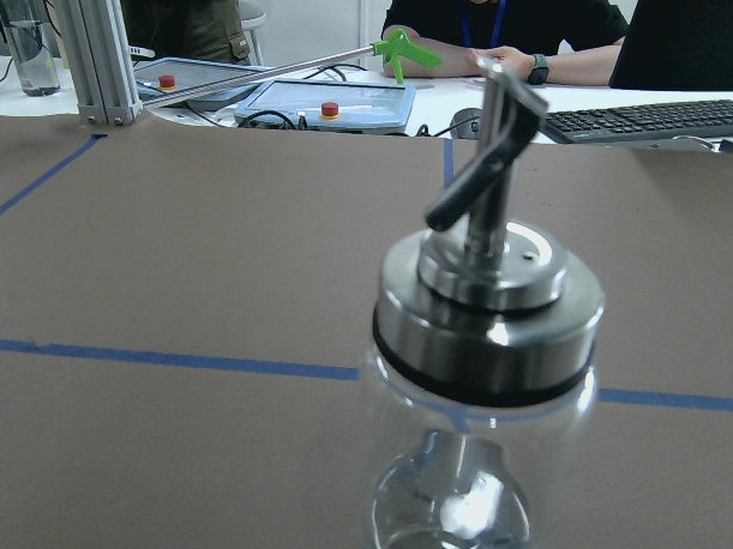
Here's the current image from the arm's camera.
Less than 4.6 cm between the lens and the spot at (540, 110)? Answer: No.
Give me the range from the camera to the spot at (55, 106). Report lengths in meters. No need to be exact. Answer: 1.04 m.
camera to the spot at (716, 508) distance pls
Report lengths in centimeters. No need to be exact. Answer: 26 cm.
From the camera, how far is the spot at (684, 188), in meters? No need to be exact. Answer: 0.56 m.
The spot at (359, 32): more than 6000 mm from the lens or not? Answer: No.
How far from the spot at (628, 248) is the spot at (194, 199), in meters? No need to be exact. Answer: 0.38 m.
